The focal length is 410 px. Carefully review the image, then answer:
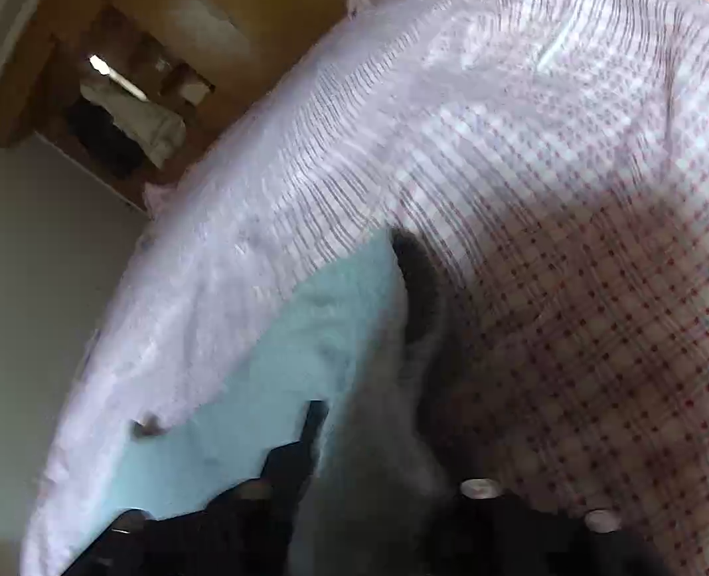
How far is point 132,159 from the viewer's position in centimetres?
299.9

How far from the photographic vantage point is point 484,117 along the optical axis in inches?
6.68

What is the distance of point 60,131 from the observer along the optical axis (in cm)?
274.2

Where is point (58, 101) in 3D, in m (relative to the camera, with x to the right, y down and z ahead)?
(-2.499, -1.606, 2.542)

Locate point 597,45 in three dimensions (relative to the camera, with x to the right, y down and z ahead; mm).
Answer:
(110, -113, 139)

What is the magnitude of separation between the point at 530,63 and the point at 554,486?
0.613 ft

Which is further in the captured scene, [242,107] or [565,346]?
[242,107]

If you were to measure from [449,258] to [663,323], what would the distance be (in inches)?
3.09

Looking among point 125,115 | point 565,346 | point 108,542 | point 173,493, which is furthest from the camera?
point 125,115

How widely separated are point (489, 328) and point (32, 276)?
283.1 centimetres

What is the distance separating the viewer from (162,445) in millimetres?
238

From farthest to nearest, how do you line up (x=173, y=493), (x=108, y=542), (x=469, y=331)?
(x=173, y=493) → (x=469, y=331) → (x=108, y=542)

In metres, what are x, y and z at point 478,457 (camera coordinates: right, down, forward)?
(0.034, 0.046, 0.101)

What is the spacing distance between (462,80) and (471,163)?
85 mm

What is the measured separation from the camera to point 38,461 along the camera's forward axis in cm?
137.5

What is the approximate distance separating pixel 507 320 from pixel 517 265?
18 millimetres

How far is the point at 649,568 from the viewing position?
4.6 centimetres

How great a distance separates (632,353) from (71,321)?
2.719 metres

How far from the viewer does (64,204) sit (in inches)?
103.45

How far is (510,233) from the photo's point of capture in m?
0.127

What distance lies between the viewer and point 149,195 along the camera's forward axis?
5.329ft

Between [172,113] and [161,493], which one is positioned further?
[172,113]

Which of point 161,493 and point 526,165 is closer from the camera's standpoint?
point 526,165
